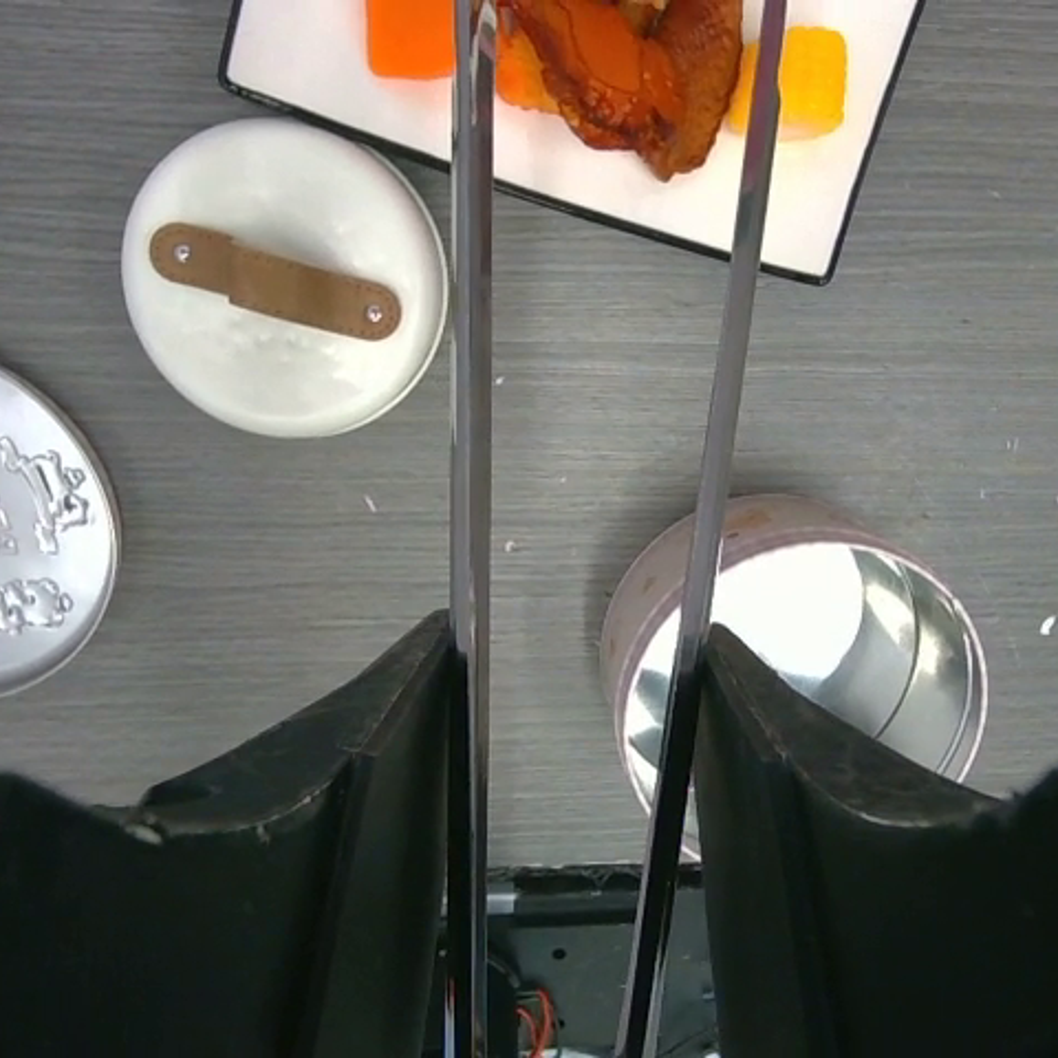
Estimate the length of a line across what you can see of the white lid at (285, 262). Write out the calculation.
Physical span: about 10.3 cm
Endpoints: (285, 120), (285, 435)
Apparent span = 435 - 120 = 315 px
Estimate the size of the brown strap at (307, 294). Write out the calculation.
Physical span: about 8.3 cm
Endpoints: (150, 243), (397, 324)
Apparent span = sqrt((397 - 150)^2 + (324 - 243)^2) = 260 px
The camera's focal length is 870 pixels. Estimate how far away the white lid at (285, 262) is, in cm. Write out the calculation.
Distance from the camera = focal length * physical span / apparent span = 870 * 10.3 / 315 = 28.4 cm
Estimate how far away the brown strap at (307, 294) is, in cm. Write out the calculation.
Distance from the camera = focal length * physical span / apparent span = 870 * 8.3 / 260 = 27.8 cm
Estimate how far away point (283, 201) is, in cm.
28.2
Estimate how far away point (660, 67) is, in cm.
26.3
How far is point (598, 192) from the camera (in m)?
0.297
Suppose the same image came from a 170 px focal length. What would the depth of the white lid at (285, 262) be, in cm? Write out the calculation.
Distance from the camera = focal length * physical span / apparent span = 170 * 10.3 / 315 = 5.6 cm
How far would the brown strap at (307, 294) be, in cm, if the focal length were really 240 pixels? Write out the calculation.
Distance from the camera = focal length * physical span / apparent span = 240 * 8.3 / 260 = 7.7 cm
